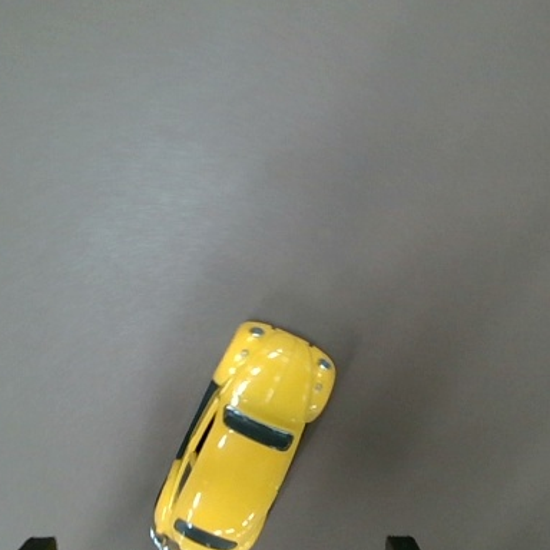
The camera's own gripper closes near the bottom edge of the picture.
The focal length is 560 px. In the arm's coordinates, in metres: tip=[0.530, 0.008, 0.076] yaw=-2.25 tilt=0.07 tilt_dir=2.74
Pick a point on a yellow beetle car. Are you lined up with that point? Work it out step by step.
Yellow beetle car: pixel (271, 387)
Spot straight below the gripper: (228, 476)
Offset right in the image ≈ 0.017 m
Offset up in the image ≈ 0.033 m
Image right, in the arm's axes = (cos(yaw), sin(yaw)) = (cos(-2.25), sin(-2.25)) = (-0.628, -0.778)
Image up, in the arm's axes = (-sin(yaw), cos(yaw)) = (0.778, -0.628)
Move = offset right × image right + offset up × image up = 0.017 × (-0.628, -0.778) + 0.033 × (0.778, -0.628) = (0.015, -0.034) m
Target = tip + move = (0.530, 0.008) + (0.015, -0.034) = (0.545, -0.026) m
Distance to move = √(0.015² + (-0.034)²) = 0.037 m
Lined up (within 0.02 m)? 0.037 ≥ 0.02, so no
